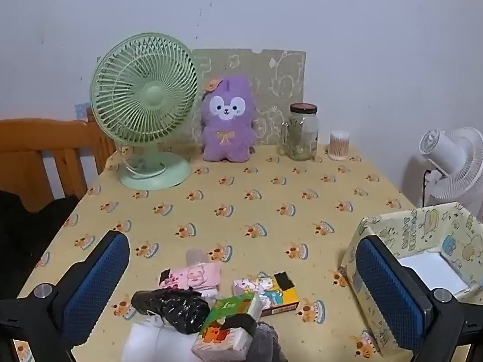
Query: If the photo were rotated 180 degrees, which side of the purple plush bunny would the green desk fan be on, left or right?
Result: right
Query: If you tore the picture into two strips with a vertical tear separating the green desk fan from the purple plush bunny, which strip would the green desk fan be on, the right or left strip?
Result: left
Query: With columns numbered from the left edge, is the column shift that would bring the white cloth at (157, 352) to the centre negative or positive?
Result: positive
Query: With view-space z negative in front of the camera, would the purple plush bunny or the green desk fan have a z of greater magnitude? Answer the purple plush bunny or the green desk fan.
Result: the purple plush bunny
